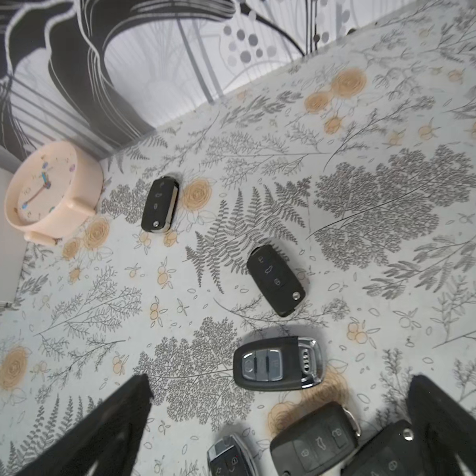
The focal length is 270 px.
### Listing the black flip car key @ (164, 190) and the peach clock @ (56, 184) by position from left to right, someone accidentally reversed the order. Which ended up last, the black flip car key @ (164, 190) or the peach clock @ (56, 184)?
The peach clock.

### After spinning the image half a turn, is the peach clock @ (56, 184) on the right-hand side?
Yes.

